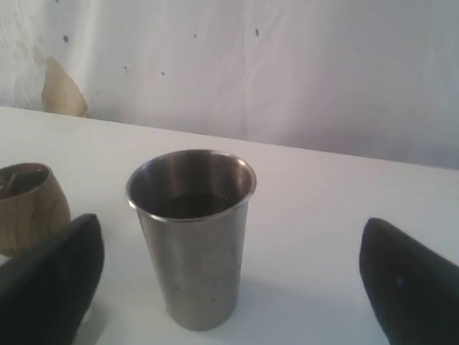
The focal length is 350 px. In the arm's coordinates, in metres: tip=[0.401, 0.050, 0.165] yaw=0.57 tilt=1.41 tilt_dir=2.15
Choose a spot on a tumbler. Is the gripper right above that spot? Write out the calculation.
Tumbler: at (192, 238)
Where the gripper would land: below the picture
Error right in the picture: about -0.026 m
Error up in the picture: about 0.076 m
Picture right, in the arm's axes = (cos(yaw), sin(yaw)) = (cos(0.57), sin(0.57)) = (0.842, 0.540)
Picture up, in the arm's axes = (-sin(yaw), cos(yaw)) = (-0.540, 0.842)
Move = error right * picture right + error up * picture up = -0.026 * (0.842, 0.540) + 0.076 * (-0.540, 0.842) = (-0.063, 0.050) m
New position = tip + move = (0.401, 0.050) + (-0.063, 0.050) = (0.338, 0.100) m
Length of the move = sqrt((-0.063)^2 + 0.050^2) = 0.080 m
Lined up (within 0.02 m)? 0.080 >= 0.02, so no
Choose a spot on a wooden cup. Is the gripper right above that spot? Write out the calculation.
Wooden cup: at (29, 205)
Where the gripper would land: below the picture
Error right in the picture: about -0.192 m
Error up in the picture: about 0.185 m
Picture right, in the arm's axes = (cos(yaw), sin(yaw)) = (cos(0.57), sin(0.57)) = (0.842, 0.540)
Picture up, in the arm's axes = (-sin(yaw), cos(yaw)) = (-0.540, 0.842)
Move = error right * picture right + error up * picture up = -0.192 * (0.842, 0.540) + 0.185 * (-0.540, 0.842) = (-0.262, 0.052) m
New position = tip + move = (0.401, 0.050) + (-0.262, 0.052) = (0.139, 0.102) m
Length of the move = sqrt((-0.262)^2 + 0.052^2) = 0.267 m
Lined up (within 0.02 m)? 0.267 >= 0.02, so no
